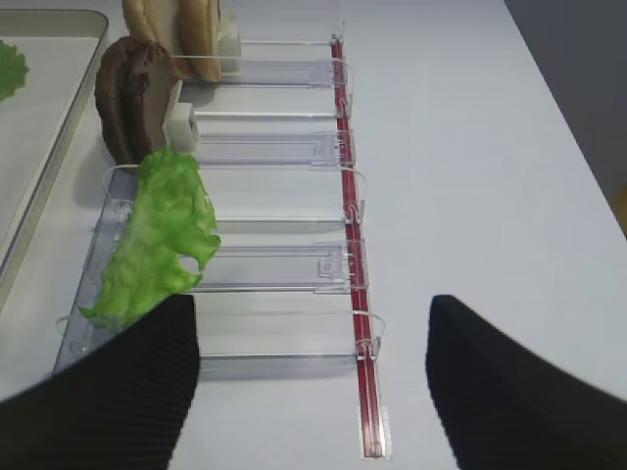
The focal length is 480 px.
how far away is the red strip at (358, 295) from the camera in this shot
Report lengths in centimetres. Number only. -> 32
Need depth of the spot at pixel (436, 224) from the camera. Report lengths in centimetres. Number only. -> 36
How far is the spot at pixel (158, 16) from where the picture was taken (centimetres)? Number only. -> 37
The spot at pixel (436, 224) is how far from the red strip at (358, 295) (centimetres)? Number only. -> 9
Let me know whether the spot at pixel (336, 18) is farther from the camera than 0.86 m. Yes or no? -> No
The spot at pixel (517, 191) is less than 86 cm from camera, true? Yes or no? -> Yes
